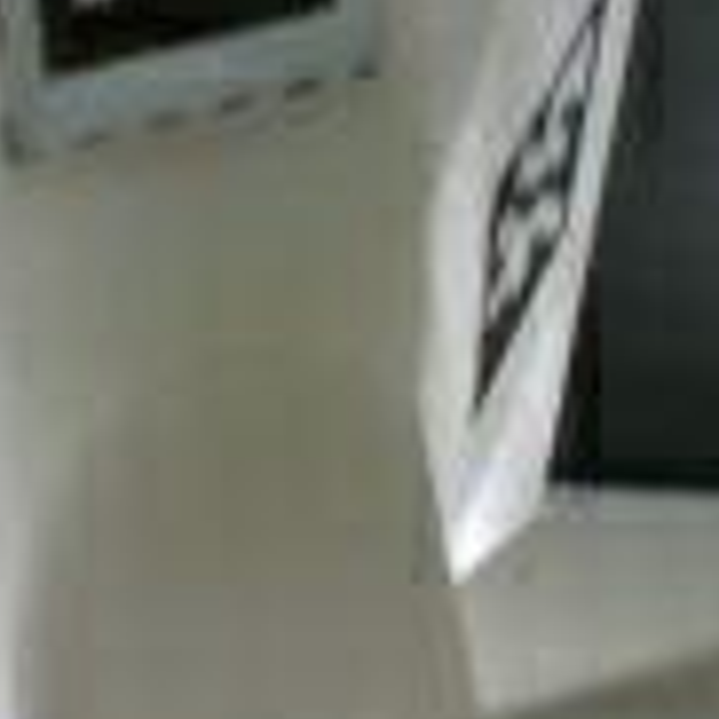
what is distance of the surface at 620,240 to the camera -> 5.7 in
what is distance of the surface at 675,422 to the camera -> 6.3 in
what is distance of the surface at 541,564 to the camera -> 6.4 in
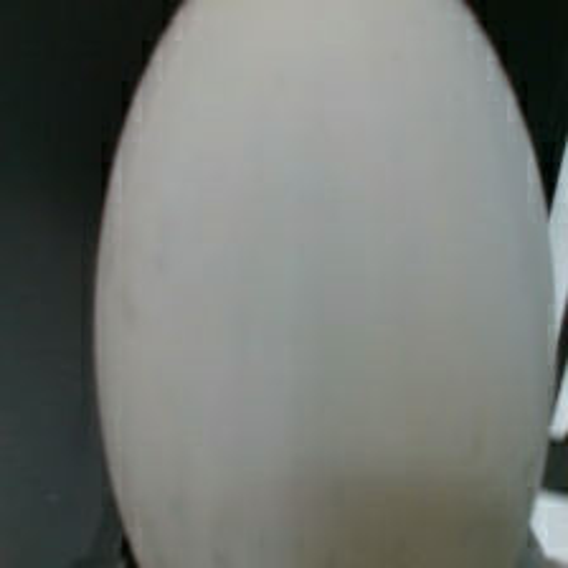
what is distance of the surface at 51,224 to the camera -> 3.9 in
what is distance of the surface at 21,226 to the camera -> 3.9 in
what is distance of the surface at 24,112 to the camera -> 3.7 in
